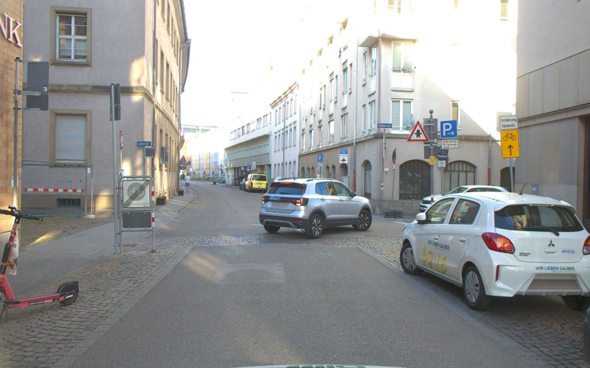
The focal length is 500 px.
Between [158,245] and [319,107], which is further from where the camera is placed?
[319,107]

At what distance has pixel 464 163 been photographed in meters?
24.2

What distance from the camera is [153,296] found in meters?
6.67

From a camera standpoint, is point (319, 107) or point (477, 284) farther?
point (319, 107)

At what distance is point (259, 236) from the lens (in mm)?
13555

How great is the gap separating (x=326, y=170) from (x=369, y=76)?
34.1ft

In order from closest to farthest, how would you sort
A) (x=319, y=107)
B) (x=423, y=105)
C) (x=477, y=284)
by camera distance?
(x=477, y=284)
(x=423, y=105)
(x=319, y=107)

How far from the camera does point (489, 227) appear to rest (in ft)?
20.9

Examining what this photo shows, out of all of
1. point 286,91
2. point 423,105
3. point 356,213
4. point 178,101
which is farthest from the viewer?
point 286,91

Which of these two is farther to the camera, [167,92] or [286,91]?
[286,91]

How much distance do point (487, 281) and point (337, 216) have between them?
26.5 ft

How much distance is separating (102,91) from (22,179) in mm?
12040

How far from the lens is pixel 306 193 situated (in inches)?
527

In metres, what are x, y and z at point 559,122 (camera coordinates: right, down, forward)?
(5.42, -1.16, 10.35)

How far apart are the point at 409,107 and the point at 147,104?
40.1 ft

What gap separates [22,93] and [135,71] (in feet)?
40.3

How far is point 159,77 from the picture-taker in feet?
87.7

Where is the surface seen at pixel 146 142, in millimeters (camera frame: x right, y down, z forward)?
(-6689, -1599, 21649)

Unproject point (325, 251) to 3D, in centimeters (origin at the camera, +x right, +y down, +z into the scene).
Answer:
(57, 149, 1090)

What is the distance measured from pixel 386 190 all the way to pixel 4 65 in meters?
17.1

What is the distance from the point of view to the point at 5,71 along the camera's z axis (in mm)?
9680

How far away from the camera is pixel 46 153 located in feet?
70.2

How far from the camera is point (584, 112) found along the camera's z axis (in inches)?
373
